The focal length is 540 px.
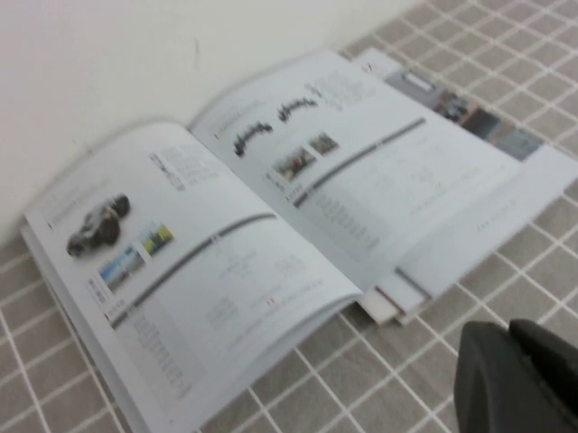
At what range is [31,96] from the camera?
19.44 inches

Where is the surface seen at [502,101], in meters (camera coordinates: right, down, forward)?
(0.230, -0.127, 0.590)

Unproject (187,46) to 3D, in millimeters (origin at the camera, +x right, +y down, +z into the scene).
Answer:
(-106, -178, 561)

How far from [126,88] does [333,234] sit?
10.20 inches

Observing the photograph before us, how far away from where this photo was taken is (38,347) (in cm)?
47.1

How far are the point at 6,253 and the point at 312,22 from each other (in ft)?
1.388

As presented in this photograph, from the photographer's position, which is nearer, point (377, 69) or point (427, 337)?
point (427, 337)

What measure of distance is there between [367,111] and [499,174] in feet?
0.492

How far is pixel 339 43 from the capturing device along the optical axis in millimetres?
689

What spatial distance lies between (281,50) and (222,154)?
163 millimetres

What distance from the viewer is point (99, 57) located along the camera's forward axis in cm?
51.2

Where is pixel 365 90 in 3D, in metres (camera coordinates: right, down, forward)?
(0.083, -0.142, 0.599)

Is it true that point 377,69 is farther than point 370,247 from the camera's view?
Yes

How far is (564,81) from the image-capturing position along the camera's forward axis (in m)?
0.601

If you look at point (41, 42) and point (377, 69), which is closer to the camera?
point (41, 42)

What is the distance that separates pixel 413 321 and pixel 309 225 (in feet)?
0.406

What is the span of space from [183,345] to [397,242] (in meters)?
0.194

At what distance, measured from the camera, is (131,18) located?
50.8 centimetres

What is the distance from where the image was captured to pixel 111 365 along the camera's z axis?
0.440m

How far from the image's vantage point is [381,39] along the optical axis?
68.6 centimetres

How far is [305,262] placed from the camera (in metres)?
0.456
